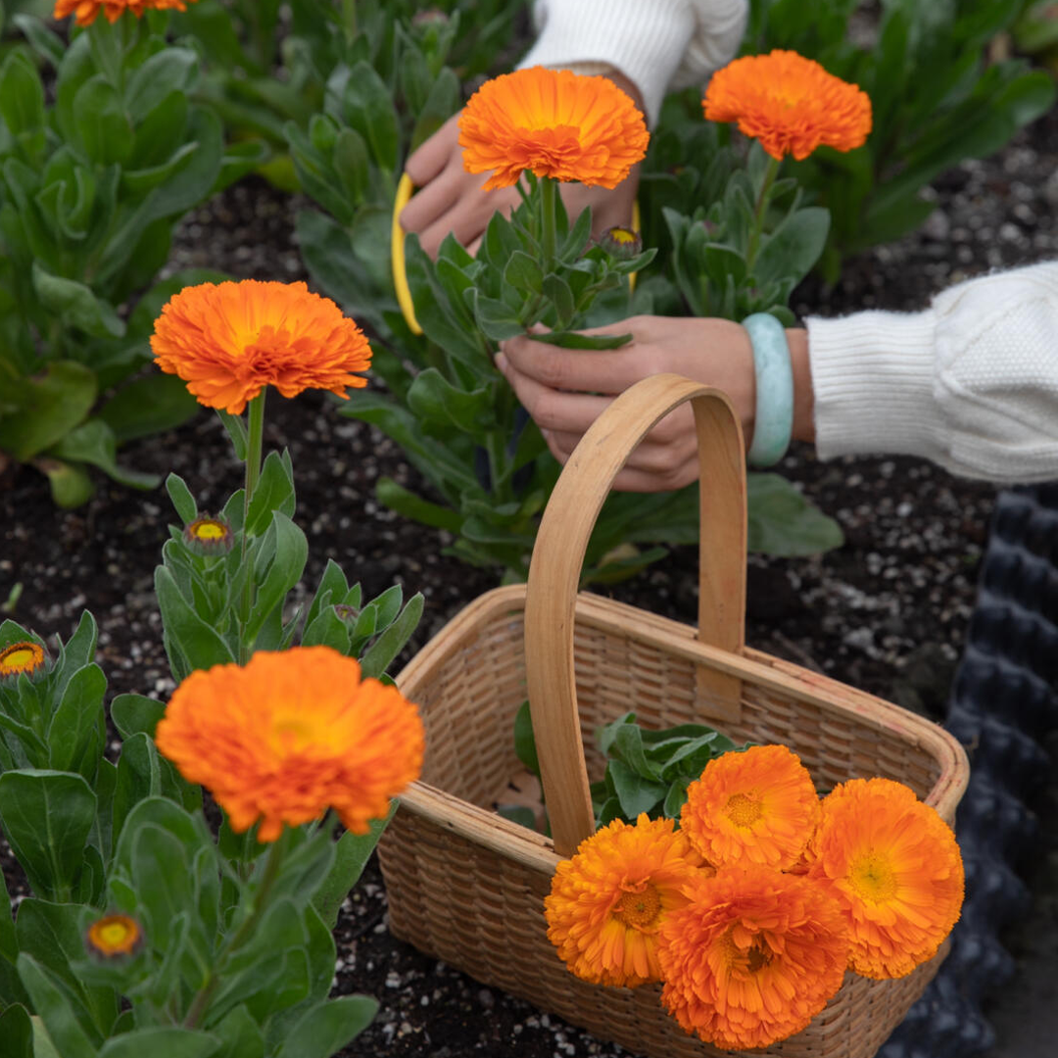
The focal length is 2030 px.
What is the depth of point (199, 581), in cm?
76.3
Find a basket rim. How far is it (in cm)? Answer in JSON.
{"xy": [675, 644], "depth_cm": 93.7}
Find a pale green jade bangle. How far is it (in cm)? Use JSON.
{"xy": [770, 389], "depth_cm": 94.5}
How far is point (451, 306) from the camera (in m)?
0.941
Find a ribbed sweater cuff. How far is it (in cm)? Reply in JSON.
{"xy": [874, 384], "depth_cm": 96.9}
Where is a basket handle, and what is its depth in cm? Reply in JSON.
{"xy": [567, 569], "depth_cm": 76.7}
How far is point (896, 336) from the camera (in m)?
0.968
